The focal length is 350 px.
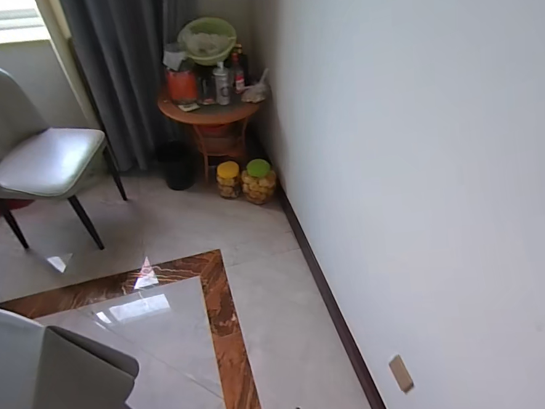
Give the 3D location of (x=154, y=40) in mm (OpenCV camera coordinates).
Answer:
(-582, -809, 1703)

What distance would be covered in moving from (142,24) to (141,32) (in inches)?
1.45

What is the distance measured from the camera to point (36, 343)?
0.706 metres

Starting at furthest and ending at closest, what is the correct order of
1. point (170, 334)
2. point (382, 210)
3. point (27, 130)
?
point (27, 130), point (170, 334), point (382, 210)

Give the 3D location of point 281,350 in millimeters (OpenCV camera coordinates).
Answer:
(36, 594, 1408)

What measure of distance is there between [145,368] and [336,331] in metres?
0.800

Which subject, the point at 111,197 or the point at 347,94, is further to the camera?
the point at 111,197

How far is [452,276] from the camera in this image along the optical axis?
3.364 feet

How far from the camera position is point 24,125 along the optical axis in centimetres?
168.3

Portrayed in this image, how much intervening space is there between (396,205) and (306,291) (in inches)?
23.89

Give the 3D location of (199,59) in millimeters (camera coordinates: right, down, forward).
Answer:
(-343, -685, 1632)

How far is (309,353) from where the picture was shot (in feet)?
4.550

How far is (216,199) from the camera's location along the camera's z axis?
80.35 inches

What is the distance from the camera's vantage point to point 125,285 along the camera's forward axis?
1714 millimetres

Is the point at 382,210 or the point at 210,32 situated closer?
the point at 382,210

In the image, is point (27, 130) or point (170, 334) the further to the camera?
point (27, 130)

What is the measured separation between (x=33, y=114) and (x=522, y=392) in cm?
218.1

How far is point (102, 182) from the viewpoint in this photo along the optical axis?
1.906 m

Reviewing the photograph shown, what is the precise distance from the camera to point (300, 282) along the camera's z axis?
1.575m

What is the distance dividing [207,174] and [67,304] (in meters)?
0.936

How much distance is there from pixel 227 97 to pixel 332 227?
2.718 feet

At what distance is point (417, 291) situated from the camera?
112.4cm

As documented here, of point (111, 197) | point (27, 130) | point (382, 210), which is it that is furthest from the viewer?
point (111, 197)
